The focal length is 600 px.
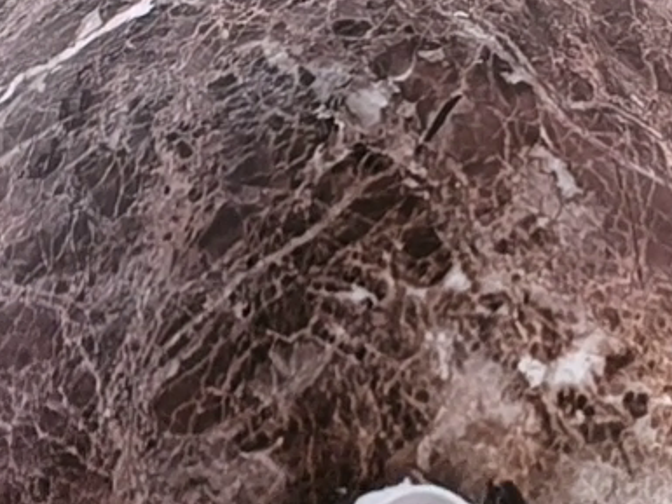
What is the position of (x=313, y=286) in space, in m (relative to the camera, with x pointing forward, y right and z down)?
(0.126, -0.005, 0.007)

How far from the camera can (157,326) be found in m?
0.125

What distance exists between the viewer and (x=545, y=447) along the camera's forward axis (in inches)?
4.20

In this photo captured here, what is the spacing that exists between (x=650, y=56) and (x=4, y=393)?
18.9 cm

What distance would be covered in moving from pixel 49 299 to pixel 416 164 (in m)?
0.092

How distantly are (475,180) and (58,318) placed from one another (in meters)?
0.101

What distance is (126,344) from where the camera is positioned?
0.123 m

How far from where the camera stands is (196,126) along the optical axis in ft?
0.485

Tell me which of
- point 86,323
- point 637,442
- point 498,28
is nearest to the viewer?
point 637,442

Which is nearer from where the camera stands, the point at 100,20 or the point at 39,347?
the point at 39,347

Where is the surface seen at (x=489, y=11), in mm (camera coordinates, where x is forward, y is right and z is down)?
(159, 44, -69)

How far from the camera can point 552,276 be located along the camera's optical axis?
122mm

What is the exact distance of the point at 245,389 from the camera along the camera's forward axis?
0.385 ft

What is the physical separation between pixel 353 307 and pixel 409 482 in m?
0.037

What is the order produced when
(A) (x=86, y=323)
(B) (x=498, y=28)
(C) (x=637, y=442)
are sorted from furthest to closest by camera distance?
(B) (x=498, y=28) → (A) (x=86, y=323) → (C) (x=637, y=442)

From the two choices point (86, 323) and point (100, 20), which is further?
point (100, 20)

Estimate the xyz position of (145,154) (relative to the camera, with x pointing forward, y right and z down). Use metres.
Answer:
(0.145, -0.048, -0.024)

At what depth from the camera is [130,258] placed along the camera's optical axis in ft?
0.434

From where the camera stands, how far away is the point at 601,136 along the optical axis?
13.7 centimetres

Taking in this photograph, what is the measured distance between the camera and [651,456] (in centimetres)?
10.3

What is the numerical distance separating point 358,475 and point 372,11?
123mm

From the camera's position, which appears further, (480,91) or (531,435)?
(480,91)

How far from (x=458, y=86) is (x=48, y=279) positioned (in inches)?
4.42
